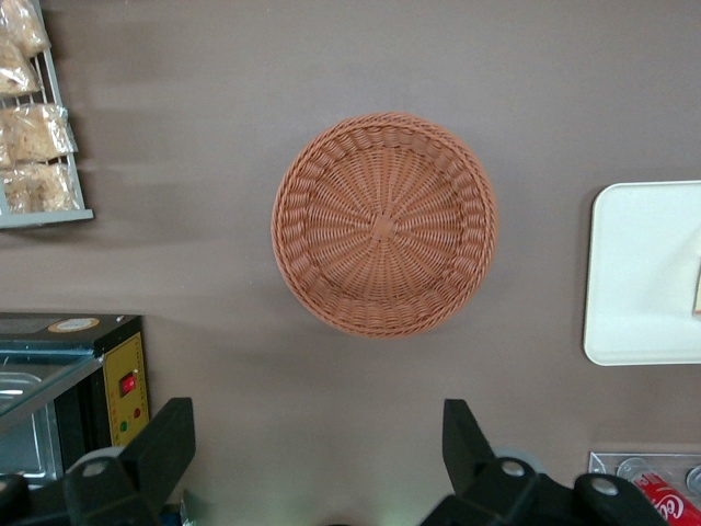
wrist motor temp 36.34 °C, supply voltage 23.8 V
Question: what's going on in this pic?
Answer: A gripper is over a grey surface with a round woven basket in the middle, a white tray to the right, and a rack of bagged food and a black and yellow appliance on the left.

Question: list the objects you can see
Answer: woven basket, white tray, bagged bread, black and yellow appliance, red can, gripper

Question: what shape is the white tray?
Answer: rectangular with rounded corners

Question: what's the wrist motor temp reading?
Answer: 36.34 °C

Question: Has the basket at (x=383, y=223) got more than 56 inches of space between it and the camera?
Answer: no

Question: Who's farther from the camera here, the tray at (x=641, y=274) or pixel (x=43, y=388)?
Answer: the tray at (x=641, y=274)

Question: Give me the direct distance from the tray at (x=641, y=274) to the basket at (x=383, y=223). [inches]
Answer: 14.9 inches

